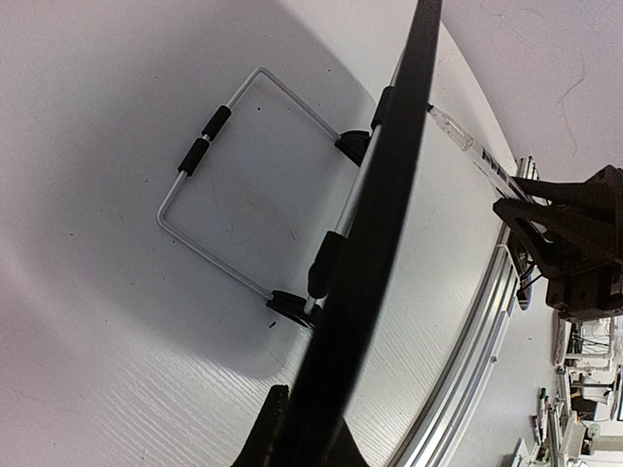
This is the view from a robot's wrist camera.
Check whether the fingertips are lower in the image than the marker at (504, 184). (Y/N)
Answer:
Y.
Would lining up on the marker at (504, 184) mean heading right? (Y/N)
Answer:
Y.
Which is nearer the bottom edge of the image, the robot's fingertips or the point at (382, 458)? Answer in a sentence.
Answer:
The point at (382, 458) is closer to the bottom edge than the robot's fingertips.
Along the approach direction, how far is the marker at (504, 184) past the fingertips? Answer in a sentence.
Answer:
That'd be 9.6 cm.
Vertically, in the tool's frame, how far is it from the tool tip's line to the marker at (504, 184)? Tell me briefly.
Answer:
3.9 cm up in the tool frame.
